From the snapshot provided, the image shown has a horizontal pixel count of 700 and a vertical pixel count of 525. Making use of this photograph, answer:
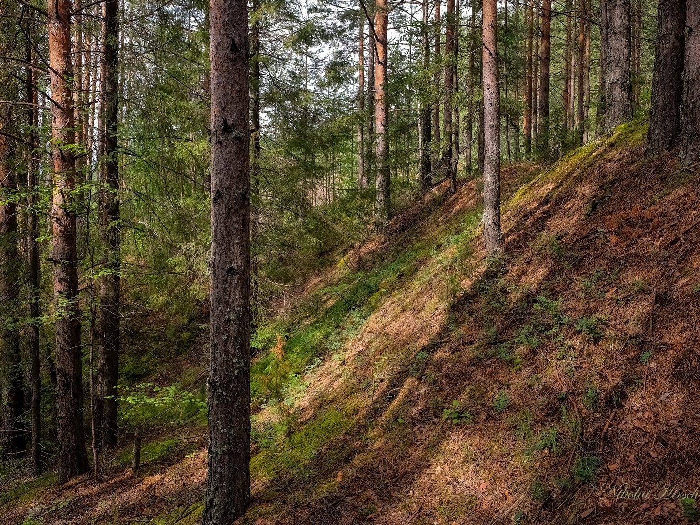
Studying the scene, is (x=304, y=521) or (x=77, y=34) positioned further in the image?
(x=77, y=34)

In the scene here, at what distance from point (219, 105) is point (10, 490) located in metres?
8.92

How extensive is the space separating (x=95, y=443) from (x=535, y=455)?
740cm

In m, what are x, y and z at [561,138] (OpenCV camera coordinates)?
(5.69, -3.34, 11.41)

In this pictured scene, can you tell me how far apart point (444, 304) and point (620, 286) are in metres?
2.43

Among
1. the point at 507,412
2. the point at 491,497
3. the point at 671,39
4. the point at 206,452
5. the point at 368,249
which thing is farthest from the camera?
the point at 368,249

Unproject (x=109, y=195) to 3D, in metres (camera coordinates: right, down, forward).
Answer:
(-4.42, -1.23, 7.41)

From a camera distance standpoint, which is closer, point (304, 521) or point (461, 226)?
point (304, 521)

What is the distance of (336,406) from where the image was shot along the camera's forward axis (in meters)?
6.25

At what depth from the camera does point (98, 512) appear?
573 cm

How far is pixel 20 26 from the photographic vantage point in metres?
6.48

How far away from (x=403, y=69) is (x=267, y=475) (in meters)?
13.6

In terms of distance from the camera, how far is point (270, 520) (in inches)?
164

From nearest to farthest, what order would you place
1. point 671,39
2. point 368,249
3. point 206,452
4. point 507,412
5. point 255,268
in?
point 507,412, point 671,39, point 206,452, point 255,268, point 368,249

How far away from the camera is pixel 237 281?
167 inches

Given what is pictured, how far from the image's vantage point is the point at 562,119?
39.8ft

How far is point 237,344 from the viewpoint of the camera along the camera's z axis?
4231 mm

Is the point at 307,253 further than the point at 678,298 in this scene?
Yes

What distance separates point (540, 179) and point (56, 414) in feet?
35.4

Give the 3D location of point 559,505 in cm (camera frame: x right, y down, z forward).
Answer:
(161, 188, 327)

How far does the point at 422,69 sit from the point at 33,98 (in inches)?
380

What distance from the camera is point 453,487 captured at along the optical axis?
154 inches

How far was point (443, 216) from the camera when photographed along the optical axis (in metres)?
12.4
